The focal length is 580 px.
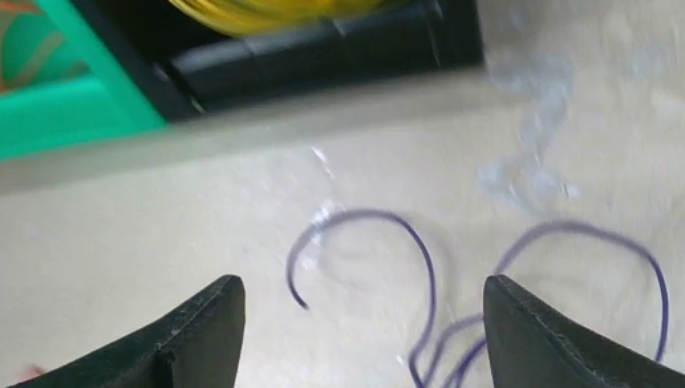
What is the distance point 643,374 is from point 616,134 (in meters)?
0.15

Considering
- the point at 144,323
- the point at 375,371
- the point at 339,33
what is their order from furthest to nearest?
the point at 144,323 → the point at 375,371 → the point at 339,33

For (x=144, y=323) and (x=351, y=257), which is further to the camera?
(x=144, y=323)

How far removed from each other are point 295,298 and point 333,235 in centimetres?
3.3

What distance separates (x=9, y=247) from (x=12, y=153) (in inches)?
2.68

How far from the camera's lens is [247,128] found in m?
0.25

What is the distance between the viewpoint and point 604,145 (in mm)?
207

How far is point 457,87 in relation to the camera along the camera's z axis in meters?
0.22

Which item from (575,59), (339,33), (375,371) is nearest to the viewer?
(339,33)

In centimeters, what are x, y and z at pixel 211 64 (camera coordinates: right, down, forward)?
(-4.5, -4.4, 20.3)

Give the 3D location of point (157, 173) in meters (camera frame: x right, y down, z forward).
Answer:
(-0.083, -0.009, 0.265)

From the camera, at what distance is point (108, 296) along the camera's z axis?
276 millimetres

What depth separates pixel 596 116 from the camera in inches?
8.19

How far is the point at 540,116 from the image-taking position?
214 mm

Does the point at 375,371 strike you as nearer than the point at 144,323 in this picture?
Yes

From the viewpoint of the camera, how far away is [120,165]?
0.27 metres

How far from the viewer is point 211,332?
116 millimetres

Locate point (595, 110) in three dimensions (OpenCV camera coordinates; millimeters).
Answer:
(93, -30, 208)

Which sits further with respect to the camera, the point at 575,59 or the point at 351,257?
the point at 351,257

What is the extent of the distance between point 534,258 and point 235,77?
129 mm

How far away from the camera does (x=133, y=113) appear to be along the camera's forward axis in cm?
22.3

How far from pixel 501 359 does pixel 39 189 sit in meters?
0.24

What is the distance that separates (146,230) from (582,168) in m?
0.19
